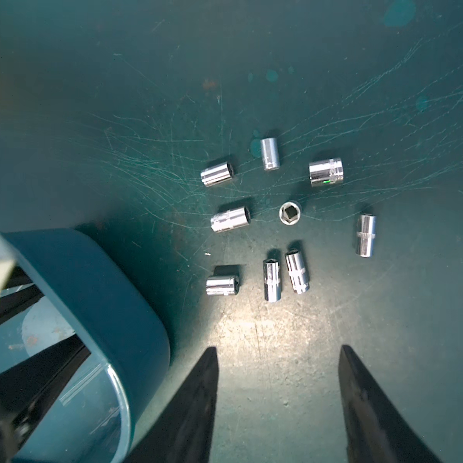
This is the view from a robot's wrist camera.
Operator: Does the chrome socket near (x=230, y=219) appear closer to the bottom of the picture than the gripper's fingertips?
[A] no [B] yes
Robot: [A]
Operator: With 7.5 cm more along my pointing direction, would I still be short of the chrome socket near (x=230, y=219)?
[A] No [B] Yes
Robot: [B]
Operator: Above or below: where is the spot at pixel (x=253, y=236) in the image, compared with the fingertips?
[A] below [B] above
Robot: [B]
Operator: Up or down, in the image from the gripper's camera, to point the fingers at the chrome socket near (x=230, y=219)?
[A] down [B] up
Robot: [B]
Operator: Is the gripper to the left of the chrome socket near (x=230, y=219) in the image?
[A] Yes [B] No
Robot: [B]
